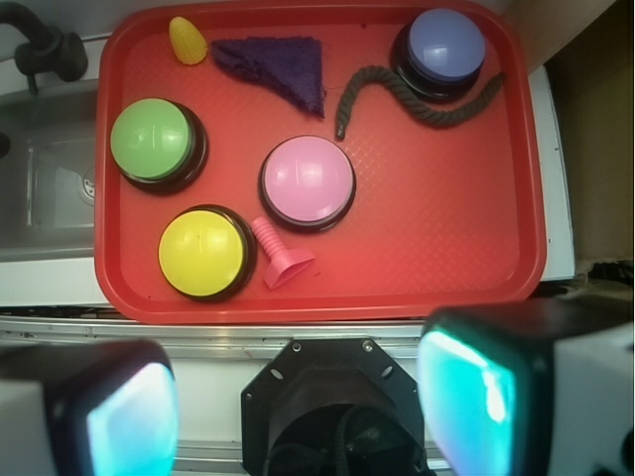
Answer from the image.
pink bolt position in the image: (279, 256)
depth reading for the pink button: 28 cm
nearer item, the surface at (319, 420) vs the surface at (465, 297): the surface at (319, 420)
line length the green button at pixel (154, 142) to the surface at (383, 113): 21 cm
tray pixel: (437, 249)
